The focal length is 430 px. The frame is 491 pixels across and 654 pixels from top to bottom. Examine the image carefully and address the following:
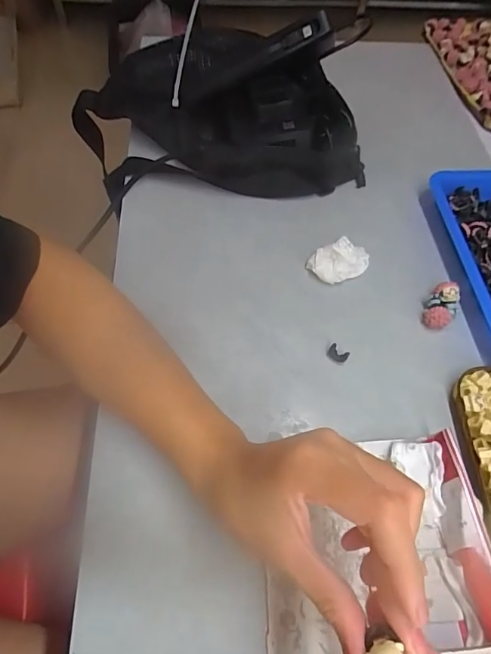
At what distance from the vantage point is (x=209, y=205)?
0.42 metres

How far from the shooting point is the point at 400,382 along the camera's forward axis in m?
0.33

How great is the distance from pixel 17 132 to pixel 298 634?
6.450ft

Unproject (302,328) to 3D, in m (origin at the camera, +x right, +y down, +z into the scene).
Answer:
(0.047, 0.002, 0.351)

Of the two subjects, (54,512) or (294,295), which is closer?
(294,295)

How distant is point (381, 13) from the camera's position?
1.99 metres

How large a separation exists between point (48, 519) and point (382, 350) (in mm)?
358

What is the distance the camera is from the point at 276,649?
9.57 inches

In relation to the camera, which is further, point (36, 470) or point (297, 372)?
point (36, 470)

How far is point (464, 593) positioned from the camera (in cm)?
24.9

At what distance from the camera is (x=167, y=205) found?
0.42m

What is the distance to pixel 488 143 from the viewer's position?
515mm

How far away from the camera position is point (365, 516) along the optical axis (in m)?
0.17

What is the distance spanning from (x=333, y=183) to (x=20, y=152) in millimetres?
1714

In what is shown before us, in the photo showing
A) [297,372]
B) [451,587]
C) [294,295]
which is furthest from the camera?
[294,295]

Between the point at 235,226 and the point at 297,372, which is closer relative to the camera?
the point at 297,372

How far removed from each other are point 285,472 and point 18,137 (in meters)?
1.93

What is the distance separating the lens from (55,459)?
432mm

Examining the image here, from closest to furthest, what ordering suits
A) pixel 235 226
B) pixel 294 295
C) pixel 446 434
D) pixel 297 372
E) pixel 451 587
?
pixel 451 587, pixel 446 434, pixel 297 372, pixel 294 295, pixel 235 226

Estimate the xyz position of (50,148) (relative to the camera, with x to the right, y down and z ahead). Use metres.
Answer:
(-0.796, -0.731, 1.744)

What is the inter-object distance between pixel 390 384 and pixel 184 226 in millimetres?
236

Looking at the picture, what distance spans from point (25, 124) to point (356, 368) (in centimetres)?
188.2

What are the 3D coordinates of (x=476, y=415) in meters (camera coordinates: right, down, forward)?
(0.165, 0.064, 0.305)
